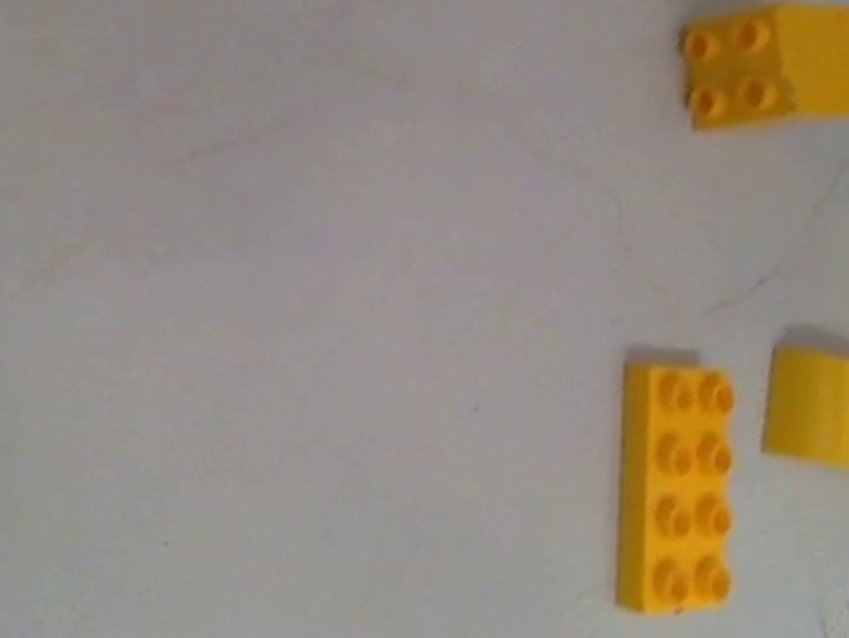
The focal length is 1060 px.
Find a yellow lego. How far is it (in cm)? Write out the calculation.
Pixel: (678, 483)
Edges: (673, 613), (676, 366)
Span in the image = sqrt((676 - 673)**2 + (613 - 366)**2) = 247 px
Actual span ~ 6.2 cm
Distance = focal length * actual span / span in the image = 1060 * 6.2 / 247 = 26.6 cm
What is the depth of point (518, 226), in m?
0.269
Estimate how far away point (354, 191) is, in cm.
24.4
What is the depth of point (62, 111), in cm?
21.0
